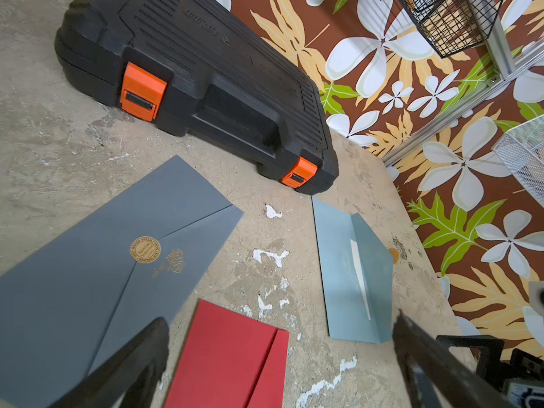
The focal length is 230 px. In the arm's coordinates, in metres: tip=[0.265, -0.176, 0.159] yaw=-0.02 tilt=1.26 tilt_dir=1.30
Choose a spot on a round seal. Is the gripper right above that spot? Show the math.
Round seal: pixel (144, 248)
Going straight down, the gripper lands at: (171, 368)
Gap right in the image ≈ -0.052 m
Gap up in the image ≈ 0.083 m
Image right, in the arm's axes = (cos(yaw), sin(yaw)) = (cos(-0.02), sin(-0.02)) = (1.000, -0.020)
Image up, in the arm's axes = (-sin(yaw), cos(yaw)) = (0.020, 1.000)
Move = gap right × image right + gap up × image up = -0.052 × (1.000, -0.020) + 0.083 × (0.020, 1.000) = (-0.050, 0.084) m
Goal = tip + move = (0.265, -0.176) + (-0.050, 0.084) = (0.215, -0.092) m
Length of the move = √((-0.050)² + 0.084²) = 0.098 m
Lined up (within 0.02 m)? 0.098 ≥ 0.02, so no
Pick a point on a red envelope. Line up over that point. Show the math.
Red envelope: pixel (230, 371)
Going straight down, the gripper lands at: (171, 368)
Gap right in the image ≈ 0.052 m
Gap up in the image ≈ 0.001 m
Image right, in the arm's axes = (cos(yaw), sin(yaw)) = (cos(-0.02), sin(-0.02)) = (1.000, -0.020)
Image up, in the arm's axes = (-sin(yaw), cos(yaw)) = (0.020, 1.000)
Move = gap right × image right + gap up × image up = 0.052 × (1.000, -0.020) + 0.001 × (0.020, 1.000) = (0.052, 0.000) m
Goal = tip + move = (0.265, -0.176) + (0.052, 0.000) = (0.317, -0.176) m
Length of the move = √(0.052² + 0.000²) = 0.052 m
Lined up before the move (within 0.02 m)? 0.052 ≥ 0.02, so no
